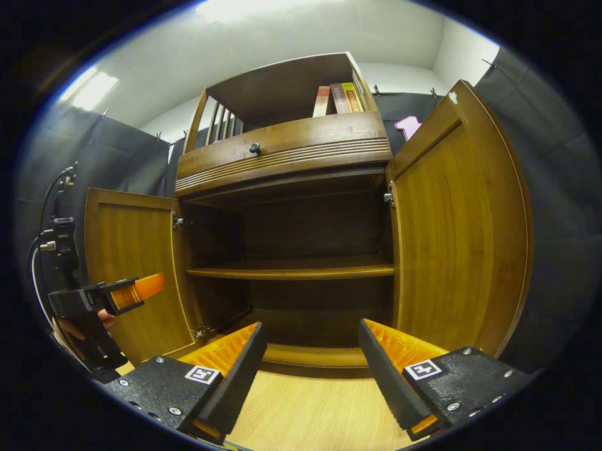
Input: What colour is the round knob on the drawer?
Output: The drawer knob is black.
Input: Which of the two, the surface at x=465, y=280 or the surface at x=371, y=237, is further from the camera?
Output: the surface at x=371, y=237
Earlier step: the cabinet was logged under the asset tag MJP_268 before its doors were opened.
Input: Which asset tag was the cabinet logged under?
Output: The cabinet was logged under the asset tag MJP_268.
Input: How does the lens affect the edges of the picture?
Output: The fisheye lens bends the view and leaves dark, rounded edges around it.
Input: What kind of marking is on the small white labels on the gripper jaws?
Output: Black-and-white square marker pattern
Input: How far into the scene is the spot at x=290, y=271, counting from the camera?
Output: 18.5in
